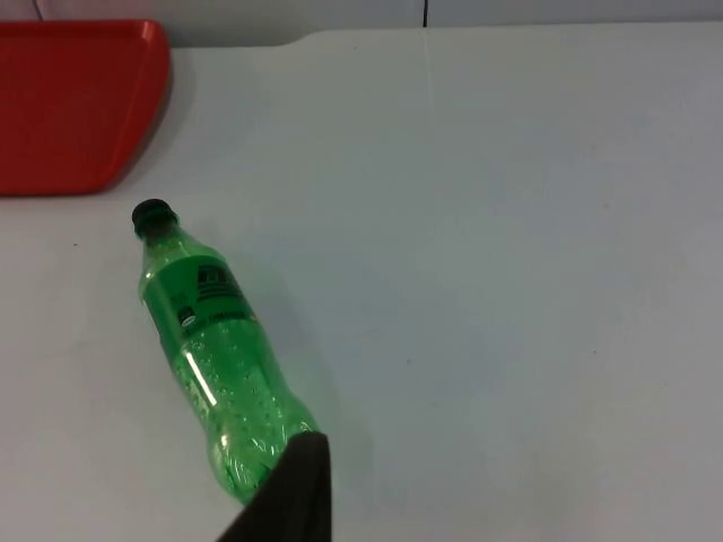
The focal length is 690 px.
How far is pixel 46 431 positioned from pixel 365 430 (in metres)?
0.198

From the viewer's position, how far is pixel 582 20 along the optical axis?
721 millimetres

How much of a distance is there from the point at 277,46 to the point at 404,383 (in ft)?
1.363

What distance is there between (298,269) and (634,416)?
25.0cm

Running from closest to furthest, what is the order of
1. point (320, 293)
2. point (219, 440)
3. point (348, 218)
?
point (219, 440) < point (320, 293) < point (348, 218)

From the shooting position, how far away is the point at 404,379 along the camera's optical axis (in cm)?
45.1

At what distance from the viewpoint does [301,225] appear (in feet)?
1.779

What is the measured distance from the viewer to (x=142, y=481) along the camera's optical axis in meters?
0.410

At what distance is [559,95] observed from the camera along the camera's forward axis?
64.2 cm

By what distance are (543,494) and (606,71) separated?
17.32 inches

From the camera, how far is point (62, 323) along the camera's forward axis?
1.592 feet

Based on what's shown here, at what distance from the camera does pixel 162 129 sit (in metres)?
0.620

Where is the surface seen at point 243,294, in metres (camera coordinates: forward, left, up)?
(0.453, 0.077, -0.002)

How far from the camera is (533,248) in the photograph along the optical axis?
1.713ft

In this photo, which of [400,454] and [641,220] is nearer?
[400,454]

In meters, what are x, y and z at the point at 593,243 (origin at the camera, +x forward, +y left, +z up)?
(0.524, -0.177, 0.036)

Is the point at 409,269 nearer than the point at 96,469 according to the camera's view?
No

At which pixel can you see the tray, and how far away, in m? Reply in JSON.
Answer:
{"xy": [72, 106], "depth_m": 0.636}
